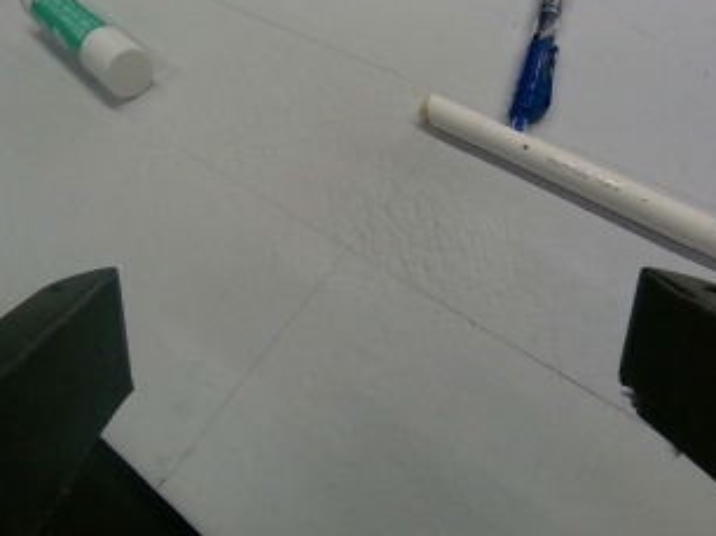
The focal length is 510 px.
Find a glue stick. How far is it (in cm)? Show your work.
Location: (87, 36)
Endpoints: (70, 52), (101, 20)
Size in pixels = √((101 − 70)² + (52 − 20)²) = 45 px
Physical size ≈ 2.2 cm
Depth = focal length × physical size / size in pixels = 510 × 2.2 / 45 = 24.9 cm
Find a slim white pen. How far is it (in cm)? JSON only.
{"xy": [609, 190], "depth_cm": 19.8}
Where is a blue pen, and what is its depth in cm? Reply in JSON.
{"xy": [539, 50], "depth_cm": 23.5}
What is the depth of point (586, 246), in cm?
19.4
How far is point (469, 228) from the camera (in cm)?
20.3
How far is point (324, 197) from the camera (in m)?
0.217
